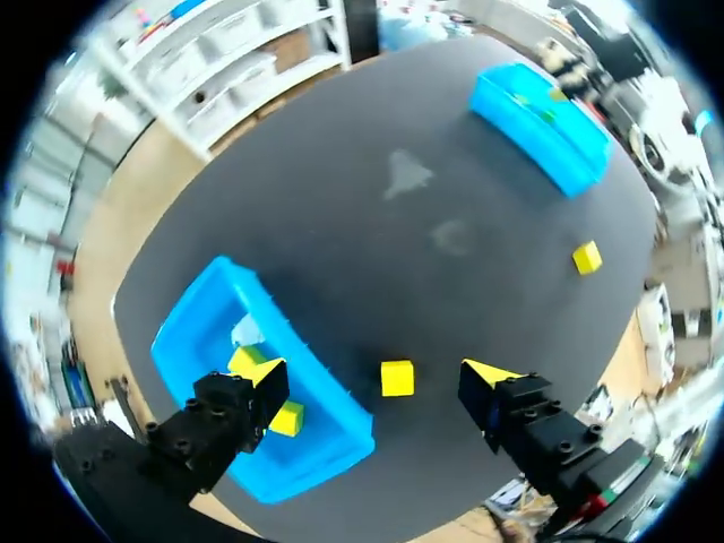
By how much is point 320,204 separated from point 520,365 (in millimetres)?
311

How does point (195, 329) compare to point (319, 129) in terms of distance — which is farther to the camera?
point (319, 129)

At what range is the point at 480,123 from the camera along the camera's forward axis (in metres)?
0.285

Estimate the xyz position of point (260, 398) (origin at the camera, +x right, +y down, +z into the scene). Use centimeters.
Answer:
(-4.4, 4.8, 7.8)

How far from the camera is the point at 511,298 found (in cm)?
24.5

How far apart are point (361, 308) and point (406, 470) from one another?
21.1 centimetres

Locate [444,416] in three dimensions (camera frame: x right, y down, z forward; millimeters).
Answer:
(80, 159, 227)

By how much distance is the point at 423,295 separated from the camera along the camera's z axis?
9.86 inches

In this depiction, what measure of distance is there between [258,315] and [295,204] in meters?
0.151

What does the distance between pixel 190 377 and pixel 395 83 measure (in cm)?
53.9

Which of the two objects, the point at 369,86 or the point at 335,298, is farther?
the point at 369,86

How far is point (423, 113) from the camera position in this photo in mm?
291

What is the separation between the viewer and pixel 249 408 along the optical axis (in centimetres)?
6.7

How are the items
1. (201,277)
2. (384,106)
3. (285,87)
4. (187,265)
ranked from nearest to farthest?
1. (201,277)
2. (187,265)
3. (384,106)
4. (285,87)

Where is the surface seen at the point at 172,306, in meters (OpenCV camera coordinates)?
(-0.301, 0.044, 0.262)

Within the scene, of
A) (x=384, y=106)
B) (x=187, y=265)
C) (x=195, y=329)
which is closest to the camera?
(x=195, y=329)

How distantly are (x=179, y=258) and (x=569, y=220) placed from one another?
0.587 metres

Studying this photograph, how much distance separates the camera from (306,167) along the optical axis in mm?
282

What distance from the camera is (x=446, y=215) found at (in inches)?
10.36

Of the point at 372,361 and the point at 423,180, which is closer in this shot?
the point at 372,361

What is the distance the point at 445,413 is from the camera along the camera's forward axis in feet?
0.747

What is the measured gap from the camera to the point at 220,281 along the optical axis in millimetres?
212

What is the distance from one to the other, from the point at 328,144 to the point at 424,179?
0.139 metres
